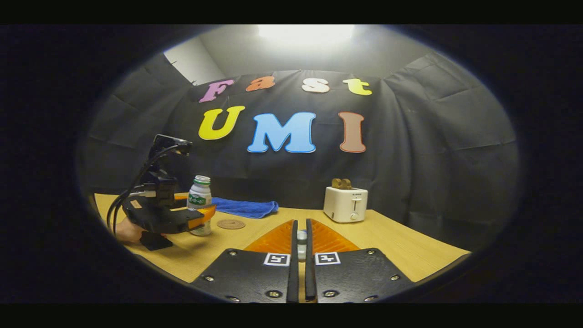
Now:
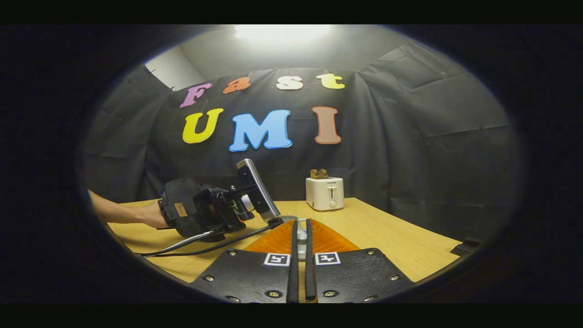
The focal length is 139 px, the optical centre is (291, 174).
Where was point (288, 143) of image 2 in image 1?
[312, 148]
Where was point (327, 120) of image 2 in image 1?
[353, 127]
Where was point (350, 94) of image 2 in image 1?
[377, 101]
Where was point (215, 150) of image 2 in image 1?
[232, 149]
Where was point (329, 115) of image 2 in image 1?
[356, 122]
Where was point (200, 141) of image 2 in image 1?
[217, 139]
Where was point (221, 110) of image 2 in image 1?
[242, 108]
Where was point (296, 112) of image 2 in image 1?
[321, 116]
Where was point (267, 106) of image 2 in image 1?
[291, 108]
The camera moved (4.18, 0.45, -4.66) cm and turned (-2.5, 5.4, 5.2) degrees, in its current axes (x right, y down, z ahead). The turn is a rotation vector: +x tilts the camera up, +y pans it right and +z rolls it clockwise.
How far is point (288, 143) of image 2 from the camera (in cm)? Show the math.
In image 1: (312, 148)
Lens distortion: too large to triangulate
Depth by eye ~ 74.3 cm
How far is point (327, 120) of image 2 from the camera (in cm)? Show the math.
In image 1: (353, 127)
Lens distortion: too large to triangulate
Depth by eye ~ 73.5 cm
